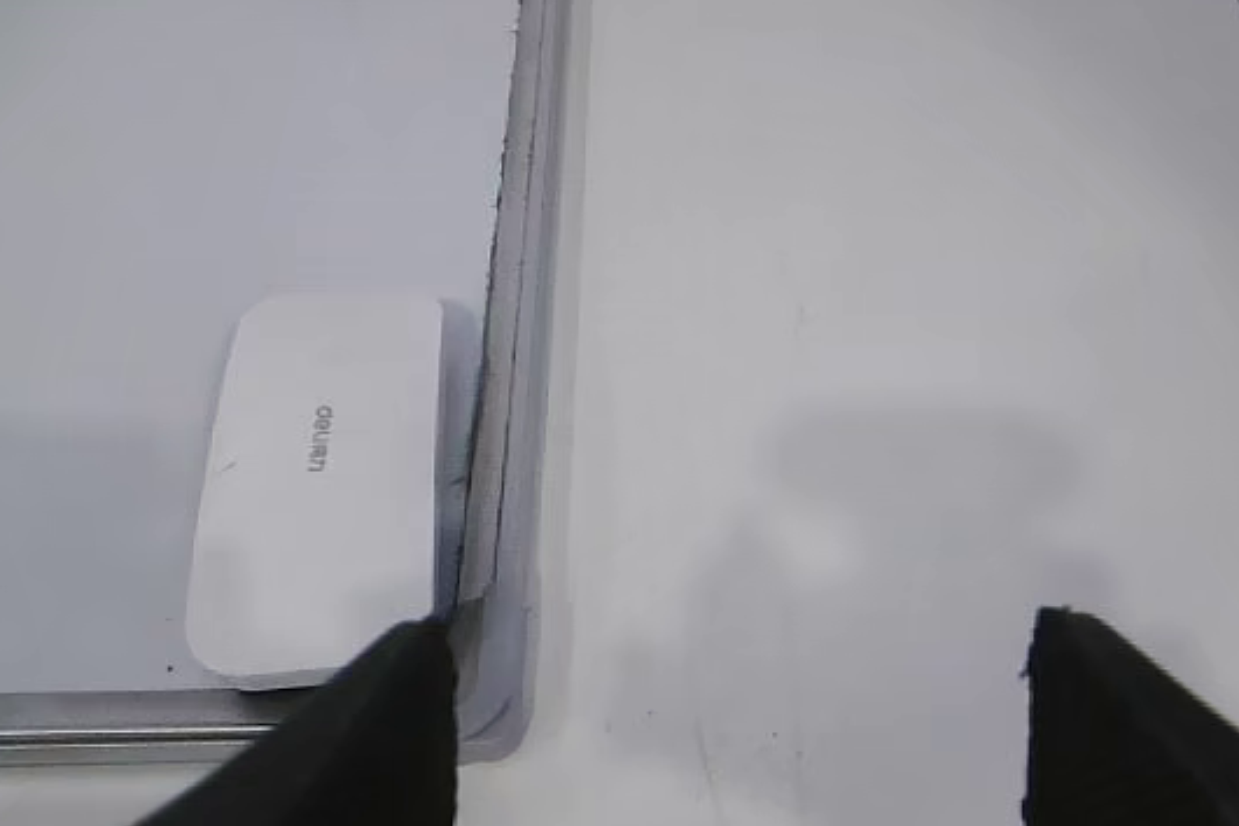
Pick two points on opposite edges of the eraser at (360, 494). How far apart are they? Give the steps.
Actual size ≈ 6.9 cm
Edge pixels: (205, 476), (460, 506)
Size in the image = sqrt((460 - 205)^2 + (506 - 476)^2) = 257 px
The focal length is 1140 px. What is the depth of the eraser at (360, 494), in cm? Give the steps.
Depth = focal length * actual size / size in the image = 1140 * 6.9 / 257 = 30.6 cm
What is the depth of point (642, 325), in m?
0.41
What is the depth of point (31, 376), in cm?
36.8
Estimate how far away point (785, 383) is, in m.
0.39
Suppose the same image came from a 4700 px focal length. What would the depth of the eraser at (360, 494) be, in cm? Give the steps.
Depth = focal length * actual size / size in the image = 4700 * 6.9 / 257 = 126.2 cm
